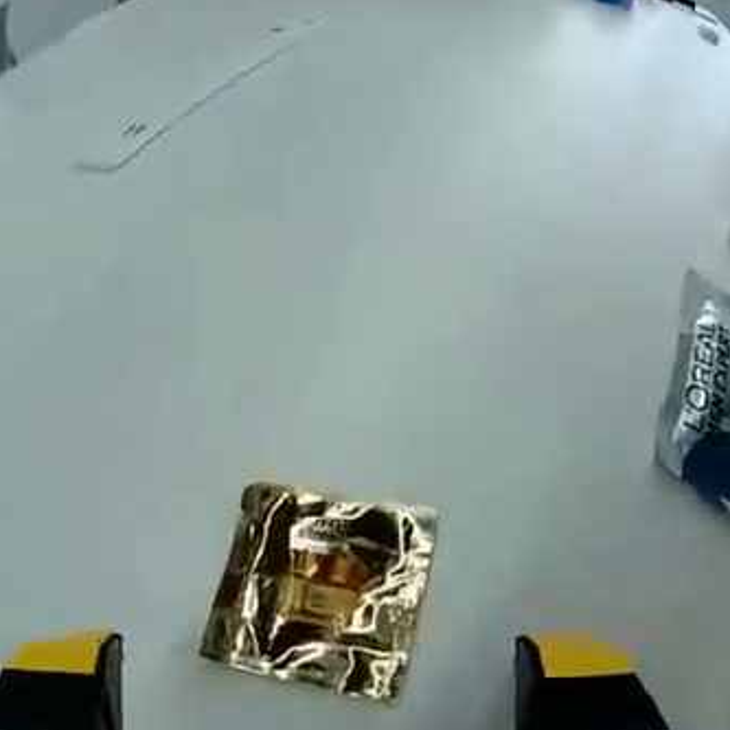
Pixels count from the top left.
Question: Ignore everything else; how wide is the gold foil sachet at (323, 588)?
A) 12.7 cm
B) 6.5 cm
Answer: B

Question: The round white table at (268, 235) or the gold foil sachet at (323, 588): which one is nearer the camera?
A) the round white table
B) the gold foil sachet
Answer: B

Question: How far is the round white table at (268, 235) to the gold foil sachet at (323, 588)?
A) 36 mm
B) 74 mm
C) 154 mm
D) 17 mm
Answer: C

